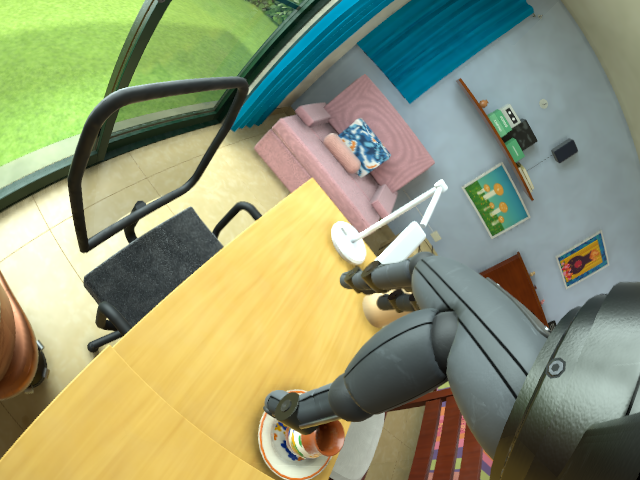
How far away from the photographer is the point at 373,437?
0.86 m

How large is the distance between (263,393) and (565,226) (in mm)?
3163

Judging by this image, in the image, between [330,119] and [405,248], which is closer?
[405,248]

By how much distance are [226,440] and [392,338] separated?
0.42m

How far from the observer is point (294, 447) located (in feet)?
1.23

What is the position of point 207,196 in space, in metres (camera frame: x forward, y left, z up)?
(1.580, 0.657, 0.254)

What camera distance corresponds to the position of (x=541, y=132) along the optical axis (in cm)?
192.8

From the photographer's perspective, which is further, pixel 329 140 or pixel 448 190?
pixel 448 190

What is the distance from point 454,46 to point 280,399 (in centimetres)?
267.0

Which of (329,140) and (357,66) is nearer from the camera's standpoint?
(329,140)

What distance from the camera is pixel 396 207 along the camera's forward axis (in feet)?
9.34

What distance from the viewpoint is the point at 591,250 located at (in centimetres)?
212.8

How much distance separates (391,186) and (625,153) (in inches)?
99.95

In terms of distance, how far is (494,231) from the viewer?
2.54m

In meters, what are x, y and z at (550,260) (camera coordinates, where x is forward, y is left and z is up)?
(2.407, -2.490, -0.221)

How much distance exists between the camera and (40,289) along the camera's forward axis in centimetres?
72.3

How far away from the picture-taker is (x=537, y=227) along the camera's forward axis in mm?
2332

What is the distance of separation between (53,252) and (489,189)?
3.16m

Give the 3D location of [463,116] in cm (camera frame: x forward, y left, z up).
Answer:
(217.5, -127.5, 109.7)

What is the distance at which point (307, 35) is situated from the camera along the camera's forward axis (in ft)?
4.41

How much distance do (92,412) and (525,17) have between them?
10.109 feet

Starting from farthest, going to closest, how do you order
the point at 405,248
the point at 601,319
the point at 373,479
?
the point at 373,479
the point at 405,248
the point at 601,319

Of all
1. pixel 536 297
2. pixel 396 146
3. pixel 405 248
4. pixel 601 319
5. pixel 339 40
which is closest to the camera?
pixel 601 319
